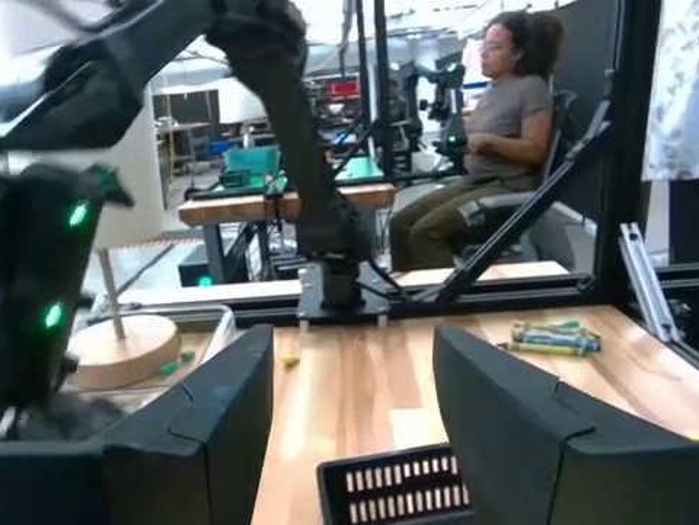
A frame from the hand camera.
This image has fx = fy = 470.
- State how much farther from the camera the surface at (312, 318) is than the surface at (376, 428).
(A) 0.384 meters
(B) 0.201 meters
(C) 0.733 meters
- B
- What's the range from the camera to the seated person seen at (503, 118)?
(A) 1.846 meters
(B) 3.237 meters
- A
- Is the surface at (565, 290) set back farther from the camera than the surface at (363, 446)?
(A) Yes
(B) No
- A
- Compute the depth of the surface at (302, 236) in camera coordinates.
(A) 0.158 meters
(B) 0.608 meters
(C) 1.195 meters
(D) 0.310 meters
- B
